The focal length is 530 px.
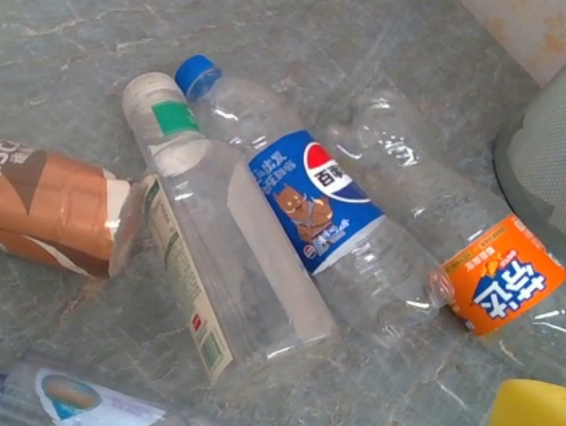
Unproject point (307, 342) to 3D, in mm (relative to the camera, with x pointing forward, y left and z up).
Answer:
(246, -11, -60)

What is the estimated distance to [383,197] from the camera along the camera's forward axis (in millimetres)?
376

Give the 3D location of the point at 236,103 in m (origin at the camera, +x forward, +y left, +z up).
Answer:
(0.344, 0.031, 0.071)

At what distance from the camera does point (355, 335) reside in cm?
33.8

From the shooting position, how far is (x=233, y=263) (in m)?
0.258

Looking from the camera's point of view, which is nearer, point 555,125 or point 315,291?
point 315,291

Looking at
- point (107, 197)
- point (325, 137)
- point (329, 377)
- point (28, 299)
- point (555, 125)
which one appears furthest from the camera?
point (555, 125)

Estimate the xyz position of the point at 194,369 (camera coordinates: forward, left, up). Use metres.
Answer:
(0.283, 0.048, -0.085)

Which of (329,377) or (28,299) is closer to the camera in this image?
(28,299)

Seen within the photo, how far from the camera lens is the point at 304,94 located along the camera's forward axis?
0.457 m

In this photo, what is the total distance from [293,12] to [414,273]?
1.067ft

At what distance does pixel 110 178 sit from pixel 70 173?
19 millimetres

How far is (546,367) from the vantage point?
353 mm

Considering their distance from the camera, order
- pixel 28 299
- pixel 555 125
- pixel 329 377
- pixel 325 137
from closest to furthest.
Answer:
pixel 28 299 < pixel 329 377 < pixel 325 137 < pixel 555 125

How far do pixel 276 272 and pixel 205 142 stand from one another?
0.289ft

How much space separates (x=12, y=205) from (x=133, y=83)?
12.7 centimetres

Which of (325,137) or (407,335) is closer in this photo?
(407,335)

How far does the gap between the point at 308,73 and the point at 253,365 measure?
31.3cm

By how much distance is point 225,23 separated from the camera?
47.3 cm

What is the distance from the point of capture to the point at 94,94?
1.197 feet

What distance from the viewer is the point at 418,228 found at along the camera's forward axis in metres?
0.367

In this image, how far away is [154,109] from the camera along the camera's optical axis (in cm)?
31.8

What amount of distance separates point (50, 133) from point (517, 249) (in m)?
0.304
